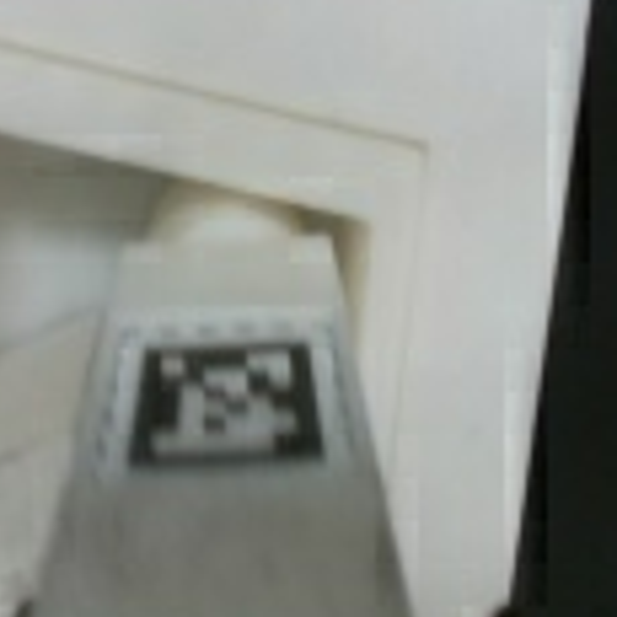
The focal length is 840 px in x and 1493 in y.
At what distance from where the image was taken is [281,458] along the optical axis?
3.04 inches

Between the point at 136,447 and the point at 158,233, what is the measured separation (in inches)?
1.89

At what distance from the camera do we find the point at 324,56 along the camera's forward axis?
12.1 cm

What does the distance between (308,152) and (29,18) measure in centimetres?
4.1

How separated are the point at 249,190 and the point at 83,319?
4.1cm

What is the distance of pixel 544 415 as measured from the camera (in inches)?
6.43

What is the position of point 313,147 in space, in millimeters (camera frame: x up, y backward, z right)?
(13, -123, 1)

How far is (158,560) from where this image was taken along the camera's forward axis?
0.068m

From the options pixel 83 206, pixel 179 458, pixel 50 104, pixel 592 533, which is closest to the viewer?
pixel 179 458

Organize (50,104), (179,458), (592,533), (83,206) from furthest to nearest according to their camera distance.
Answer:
(592,533) > (83,206) > (50,104) > (179,458)

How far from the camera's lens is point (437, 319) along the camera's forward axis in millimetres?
129

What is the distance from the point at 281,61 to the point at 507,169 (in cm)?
3.4

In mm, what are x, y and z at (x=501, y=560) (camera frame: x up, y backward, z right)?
(-22, -137, 30)

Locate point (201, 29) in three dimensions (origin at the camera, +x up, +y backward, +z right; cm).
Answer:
(2.2, -11.8, -1.5)

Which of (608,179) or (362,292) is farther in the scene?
(608,179)

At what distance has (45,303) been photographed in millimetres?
149

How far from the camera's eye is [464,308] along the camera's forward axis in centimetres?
13.0

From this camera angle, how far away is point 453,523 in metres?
0.135

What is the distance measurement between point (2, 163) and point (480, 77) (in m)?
0.080

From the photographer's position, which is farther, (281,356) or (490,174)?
(490,174)

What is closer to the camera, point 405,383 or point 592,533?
point 405,383

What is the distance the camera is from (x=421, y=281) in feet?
0.420
